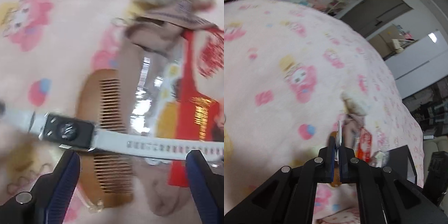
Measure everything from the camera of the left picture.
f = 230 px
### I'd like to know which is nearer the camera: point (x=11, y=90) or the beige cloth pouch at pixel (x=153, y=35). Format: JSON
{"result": "beige cloth pouch at pixel (x=153, y=35)"}

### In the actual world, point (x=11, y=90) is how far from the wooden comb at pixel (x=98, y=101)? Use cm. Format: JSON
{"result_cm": 11}

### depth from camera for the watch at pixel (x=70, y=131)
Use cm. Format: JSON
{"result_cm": 17}

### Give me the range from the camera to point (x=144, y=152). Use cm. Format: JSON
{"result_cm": 17}

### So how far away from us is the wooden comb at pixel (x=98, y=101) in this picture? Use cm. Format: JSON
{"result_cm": 19}

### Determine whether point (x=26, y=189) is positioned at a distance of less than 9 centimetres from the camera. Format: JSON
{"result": false}

